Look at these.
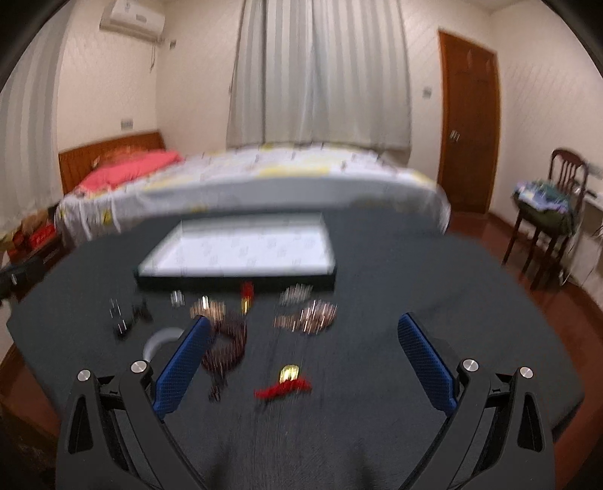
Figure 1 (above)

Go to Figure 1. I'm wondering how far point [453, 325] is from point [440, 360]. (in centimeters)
22.7 cm
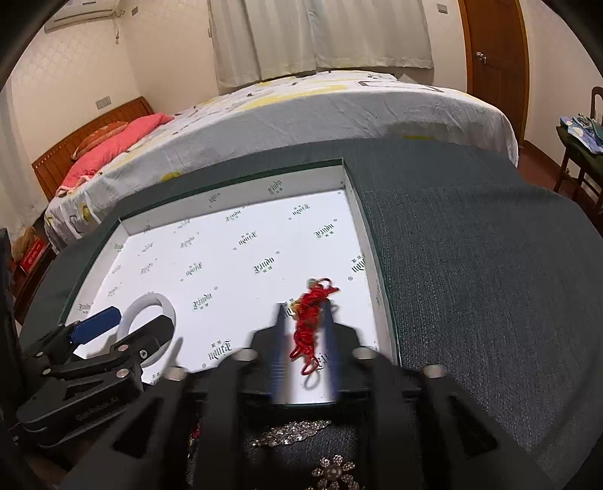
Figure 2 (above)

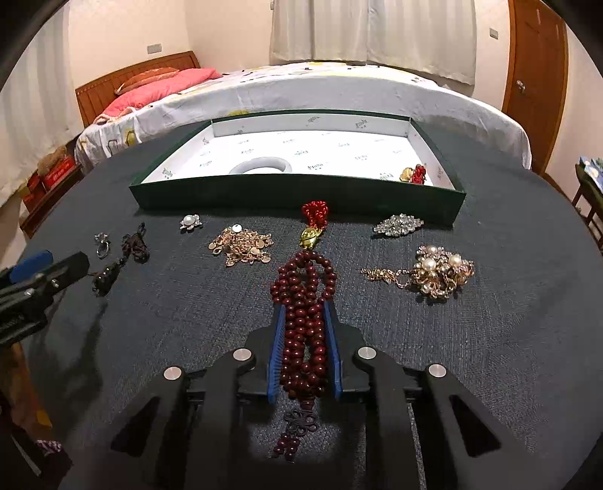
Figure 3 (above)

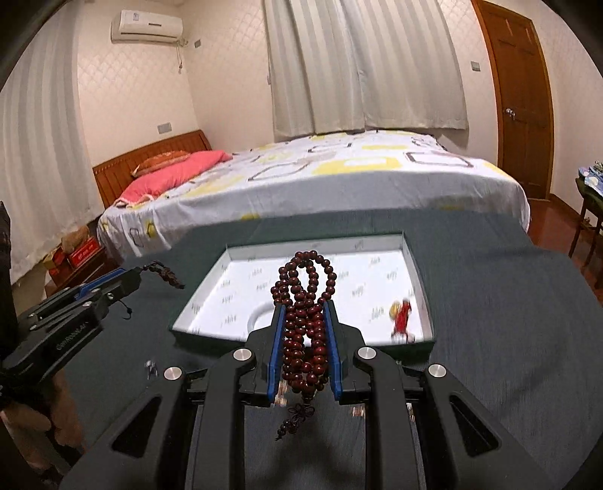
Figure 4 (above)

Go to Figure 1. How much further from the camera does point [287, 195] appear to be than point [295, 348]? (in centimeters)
46.5 cm
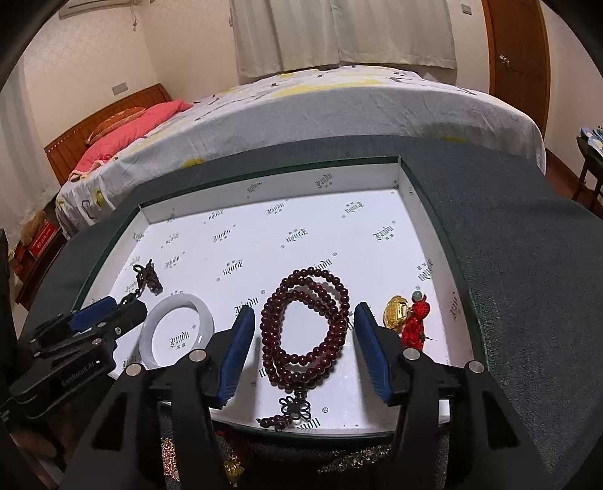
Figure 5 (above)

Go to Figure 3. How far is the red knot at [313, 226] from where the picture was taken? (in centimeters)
17.0 cm
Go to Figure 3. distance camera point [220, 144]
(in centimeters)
31.9 cm
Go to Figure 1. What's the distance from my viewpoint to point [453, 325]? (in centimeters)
24.4 cm
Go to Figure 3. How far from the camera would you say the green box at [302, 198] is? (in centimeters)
17.8 cm
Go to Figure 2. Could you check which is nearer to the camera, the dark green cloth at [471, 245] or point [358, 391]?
point [358, 391]
